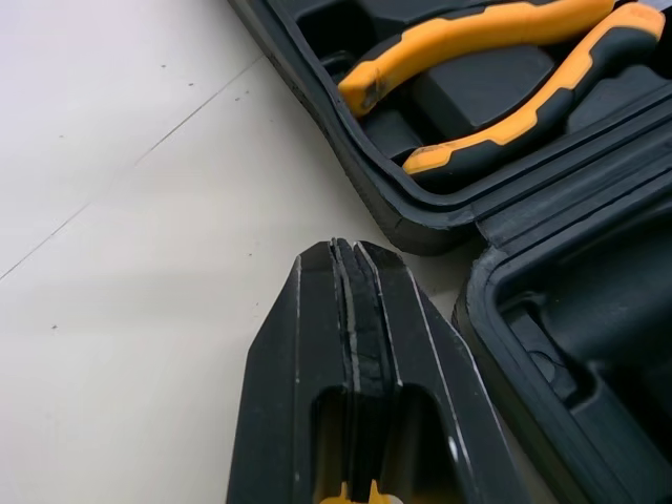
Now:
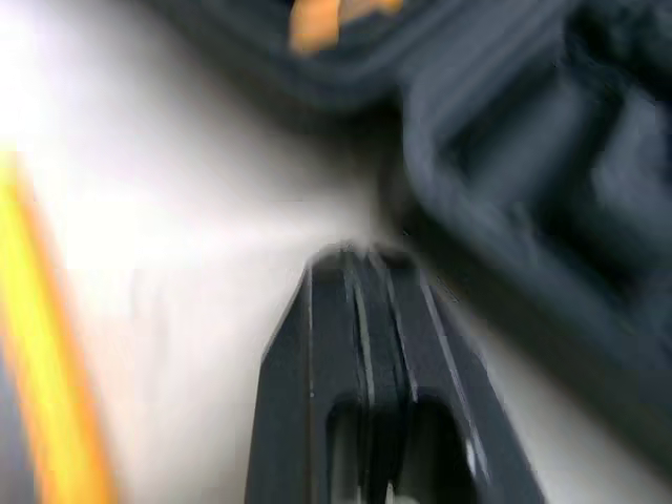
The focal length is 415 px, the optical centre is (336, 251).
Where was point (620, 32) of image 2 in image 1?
out of view
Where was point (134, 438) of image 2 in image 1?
out of view
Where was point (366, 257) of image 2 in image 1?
on the gripper
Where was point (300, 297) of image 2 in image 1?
on the gripper
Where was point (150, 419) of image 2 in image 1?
out of view
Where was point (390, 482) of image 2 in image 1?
on the gripper
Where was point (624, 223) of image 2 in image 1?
out of view
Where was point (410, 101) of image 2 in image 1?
moved
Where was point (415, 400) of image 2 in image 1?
on the gripper
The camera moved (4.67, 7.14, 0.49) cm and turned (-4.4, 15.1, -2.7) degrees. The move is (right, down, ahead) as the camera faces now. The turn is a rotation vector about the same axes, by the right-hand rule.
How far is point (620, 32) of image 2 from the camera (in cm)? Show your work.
Match in image 1: out of view, so can't triangulate
Depth ≈ 13.6 cm
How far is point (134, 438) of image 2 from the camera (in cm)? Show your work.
Match in image 1: out of view, so can't triangulate
Depth ≈ 8.6 cm
